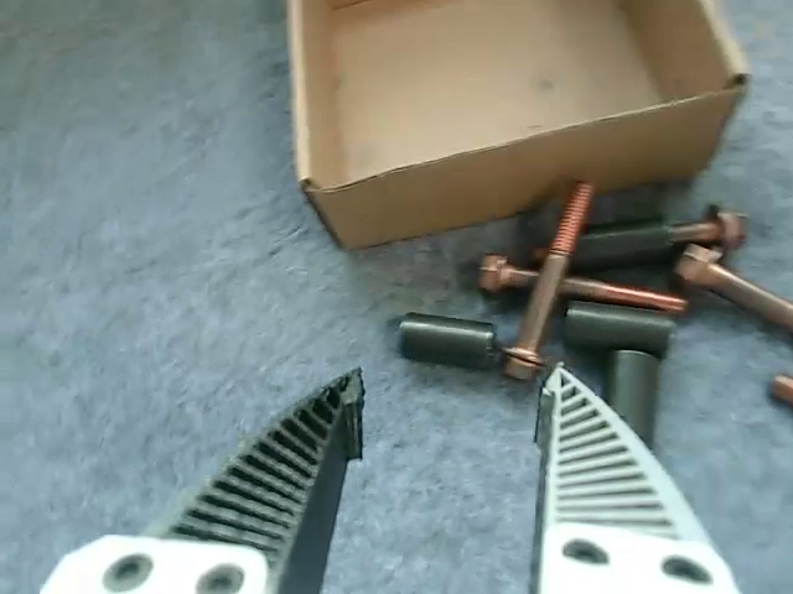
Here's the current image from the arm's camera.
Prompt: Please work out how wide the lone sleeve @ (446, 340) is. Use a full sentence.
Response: Side to side, the width of the lone sleeve @ (446, 340) is about 1.8 cm.

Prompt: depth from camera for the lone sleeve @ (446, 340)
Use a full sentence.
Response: From the lens, the lone sleeve @ (446, 340) is about 20.2 cm away.

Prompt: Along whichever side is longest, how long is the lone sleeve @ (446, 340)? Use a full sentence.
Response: End to end, the lone sleeve @ (446, 340) spans about 3.7 cm.

